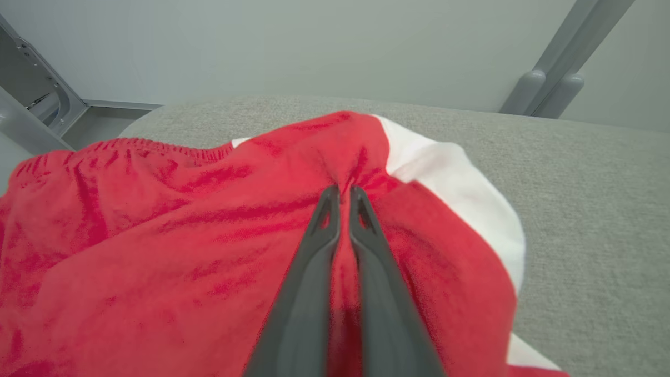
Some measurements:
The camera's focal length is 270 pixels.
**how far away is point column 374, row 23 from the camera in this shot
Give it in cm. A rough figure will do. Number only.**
40

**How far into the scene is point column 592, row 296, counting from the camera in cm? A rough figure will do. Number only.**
12

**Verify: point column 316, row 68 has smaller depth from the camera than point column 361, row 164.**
no

